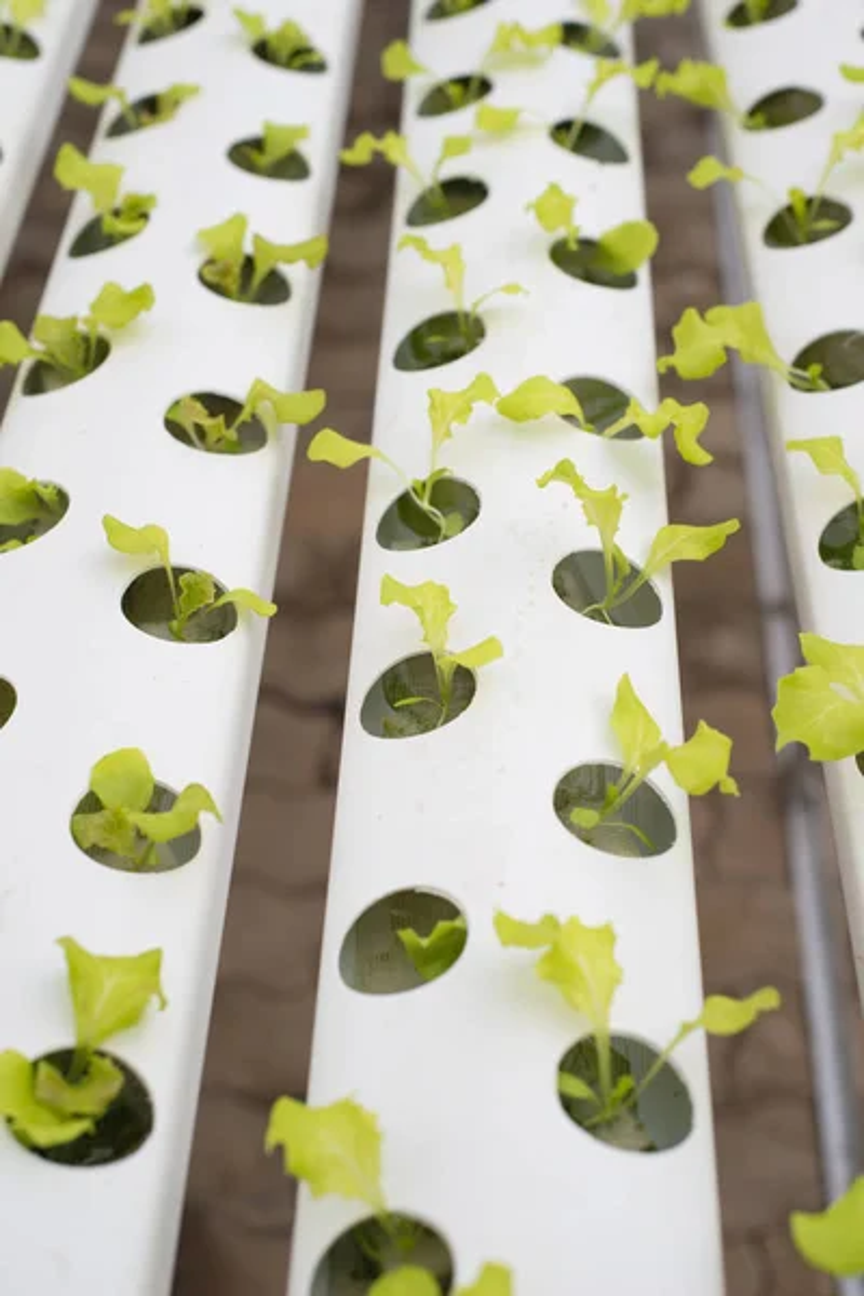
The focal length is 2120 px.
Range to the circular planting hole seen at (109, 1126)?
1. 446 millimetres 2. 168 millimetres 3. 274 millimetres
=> 1.
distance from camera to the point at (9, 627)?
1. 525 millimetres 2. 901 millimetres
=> 1.
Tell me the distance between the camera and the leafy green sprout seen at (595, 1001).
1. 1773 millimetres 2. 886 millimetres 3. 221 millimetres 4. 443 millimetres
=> 4.
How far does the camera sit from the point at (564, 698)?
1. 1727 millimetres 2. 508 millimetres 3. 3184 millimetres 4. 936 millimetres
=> 2.
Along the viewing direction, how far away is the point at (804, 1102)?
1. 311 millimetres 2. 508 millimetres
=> 2.
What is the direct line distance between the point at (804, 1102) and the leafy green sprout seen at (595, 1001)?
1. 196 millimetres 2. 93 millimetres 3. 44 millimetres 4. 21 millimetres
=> 2.
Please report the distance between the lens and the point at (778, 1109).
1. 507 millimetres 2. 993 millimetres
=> 1.
